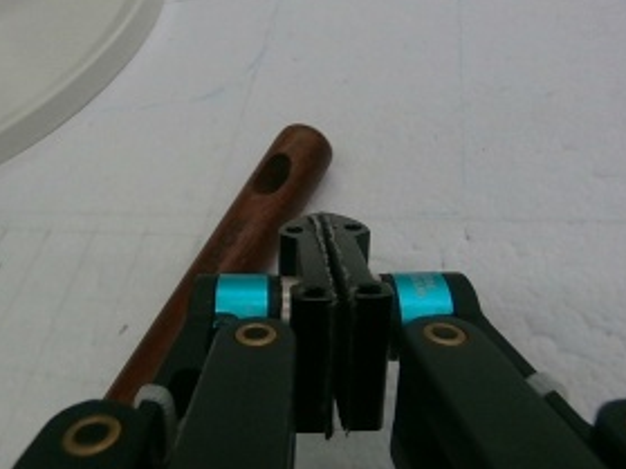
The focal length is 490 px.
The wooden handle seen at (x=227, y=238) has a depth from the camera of 4.8 inches.
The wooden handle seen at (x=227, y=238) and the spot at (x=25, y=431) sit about 3.0 inches from each other.
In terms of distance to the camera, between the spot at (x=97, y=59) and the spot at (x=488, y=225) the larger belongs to the spot at (x=97, y=59).
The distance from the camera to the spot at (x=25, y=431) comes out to 4.8 inches.
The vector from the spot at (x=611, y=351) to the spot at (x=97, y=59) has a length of 7.9 inches.
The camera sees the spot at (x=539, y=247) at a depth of 5.0 inches.
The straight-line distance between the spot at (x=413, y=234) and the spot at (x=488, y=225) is 0.8 inches.
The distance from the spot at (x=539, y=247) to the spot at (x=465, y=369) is 2.9 inches.
